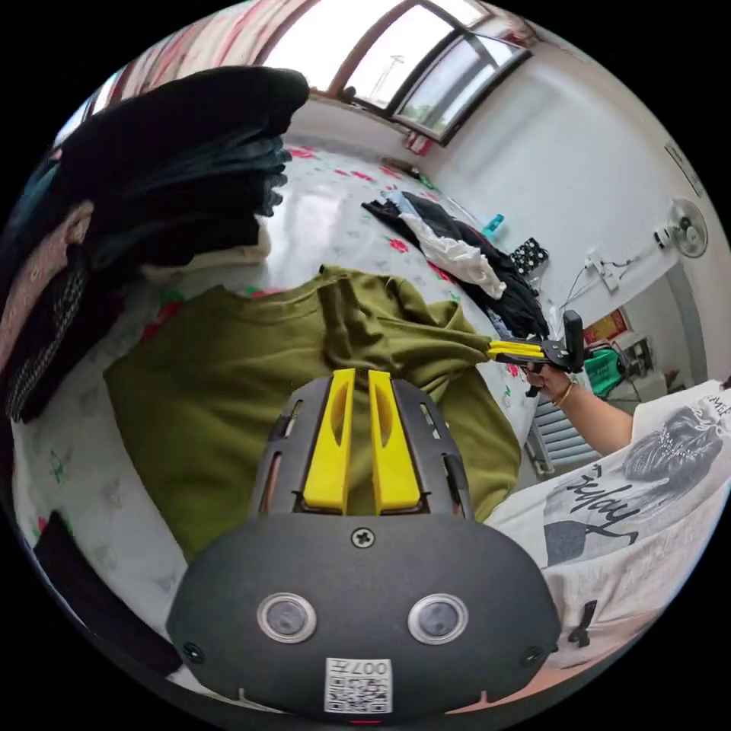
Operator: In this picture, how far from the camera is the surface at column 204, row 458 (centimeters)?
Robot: 21.0 cm
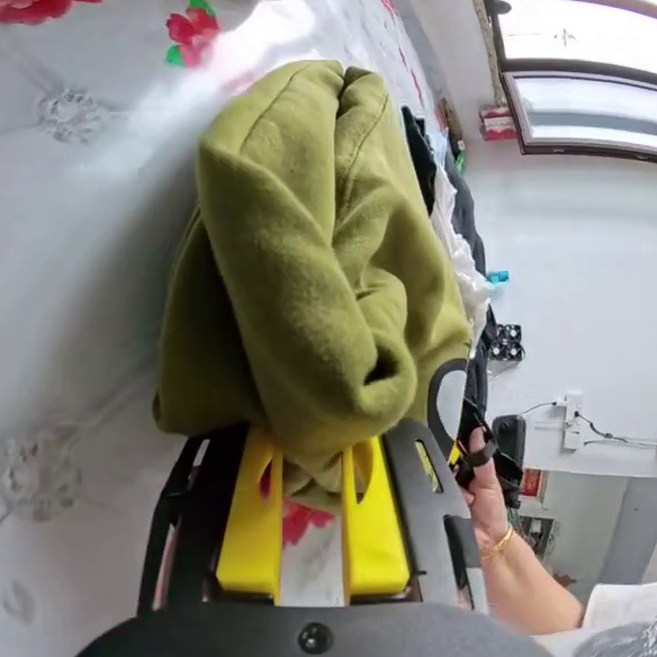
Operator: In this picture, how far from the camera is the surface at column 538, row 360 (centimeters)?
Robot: 192.8 cm
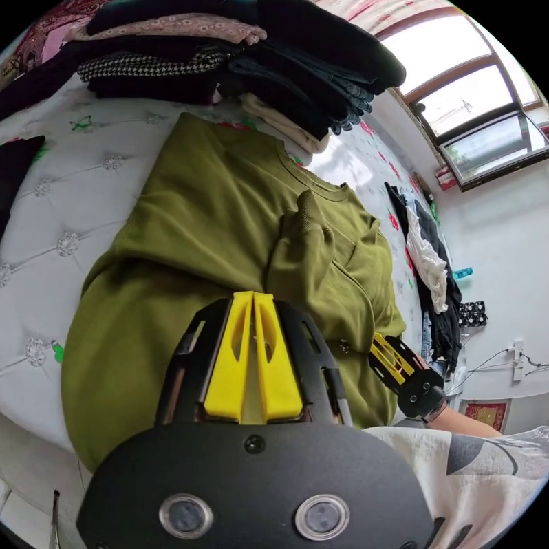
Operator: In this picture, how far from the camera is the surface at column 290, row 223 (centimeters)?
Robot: 37.0 cm
